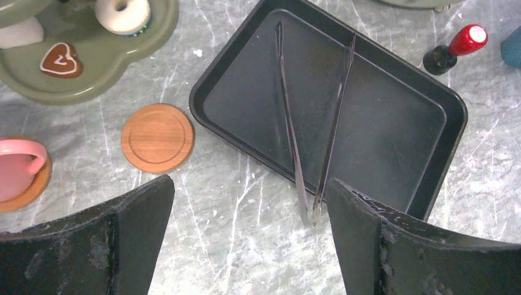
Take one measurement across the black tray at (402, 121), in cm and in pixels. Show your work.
True span ≈ 34.1 cm
Edge pixels: (226, 45), (442, 179)
Span in pixels = sqrt((442 - 226)^2 + (179 - 45)^2) = 254 px
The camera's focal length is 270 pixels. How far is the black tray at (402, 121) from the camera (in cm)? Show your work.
Depth = focal length * true span / span in pixels = 270 * 34.1 / 254 = 36.2 cm
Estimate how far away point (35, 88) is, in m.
0.329
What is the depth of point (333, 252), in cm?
33.7
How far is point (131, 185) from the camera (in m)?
0.327
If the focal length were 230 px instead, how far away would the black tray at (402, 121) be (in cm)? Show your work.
Depth = focal length * true span / span in pixels = 230 * 34.1 / 254 = 30.9 cm
